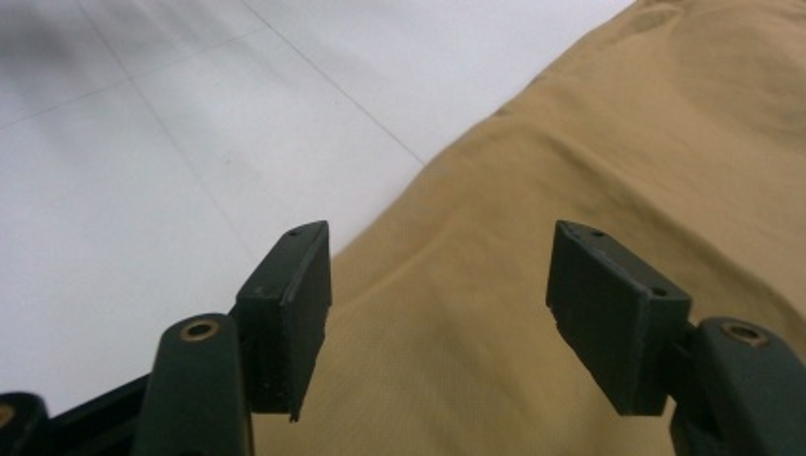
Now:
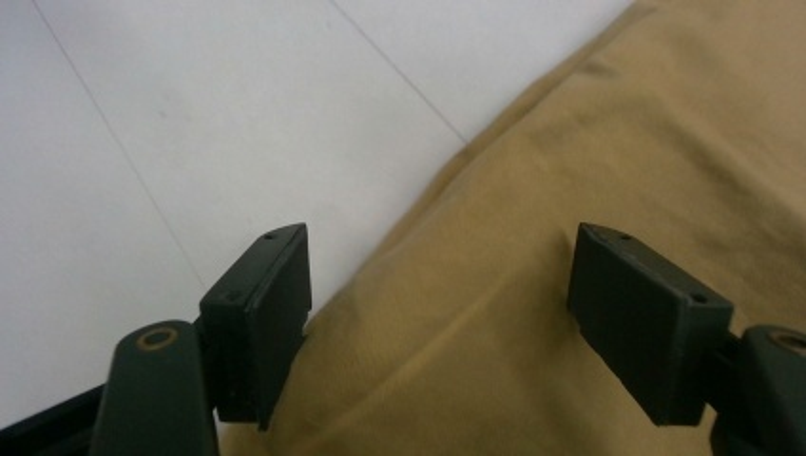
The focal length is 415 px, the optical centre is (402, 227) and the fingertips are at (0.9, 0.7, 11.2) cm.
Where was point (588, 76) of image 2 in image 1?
[498, 116]
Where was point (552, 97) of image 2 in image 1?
[477, 128]
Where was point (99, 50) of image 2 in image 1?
[187, 125]
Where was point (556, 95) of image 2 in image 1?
[479, 127]
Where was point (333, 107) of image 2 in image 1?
[340, 152]
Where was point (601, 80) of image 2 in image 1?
[507, 117]
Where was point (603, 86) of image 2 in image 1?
[507, 120]
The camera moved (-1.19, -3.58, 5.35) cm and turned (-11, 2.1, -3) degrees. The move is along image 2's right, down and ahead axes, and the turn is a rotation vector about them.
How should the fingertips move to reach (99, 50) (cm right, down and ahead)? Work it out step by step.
In image 1: (187, 125)
Lens distortion: small
Without the rotation = (187, 125) rotated by (11, -2.1, 3) degrees = (159, 19)
Shift in x = 159 - 99 = 60 px
Pixels from centre = 159 - 402 = -243 px
Depth = (focal length * move right - pixels from centre * move ahead) / shift = (415 * (-1.19) - (-243) * 5.35) / 60 = (-493.85 - (-1300.05)) / 60 = 806.2 / 60 = 13.4 cm
Right of the camera = (x - centre x) * depth / focal length = (99 - 402) * 13.4 / 415 = -9.8 cm
Down from the camera = (y - centre y) * depth / focal length = (50 - 227) * 13.4 / 415 = -5.7 cm
From the fingertips = (right, down, depth) - fingertips = (-9.8, -5.7, 13.4) - (0.9, 0.7, 11.2) = (-10.7, -6.4, 2.2) cm
Between the fingers? no
